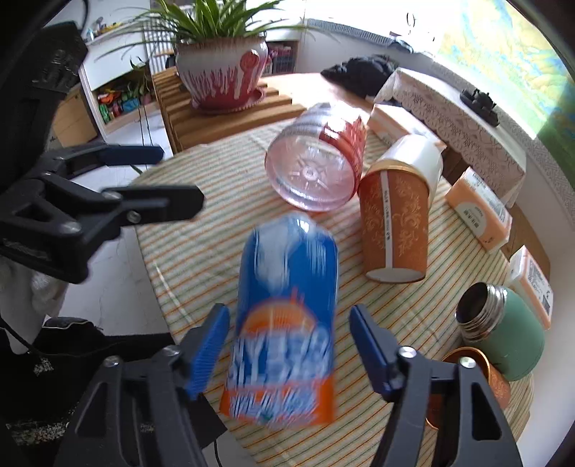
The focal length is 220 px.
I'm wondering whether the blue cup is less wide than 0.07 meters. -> Yes
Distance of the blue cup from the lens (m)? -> 0.103
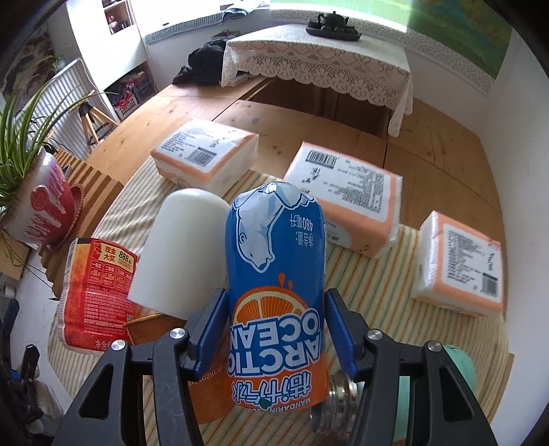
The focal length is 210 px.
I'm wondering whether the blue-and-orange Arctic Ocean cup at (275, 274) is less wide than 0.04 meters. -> No
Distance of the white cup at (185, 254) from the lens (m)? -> 0.129
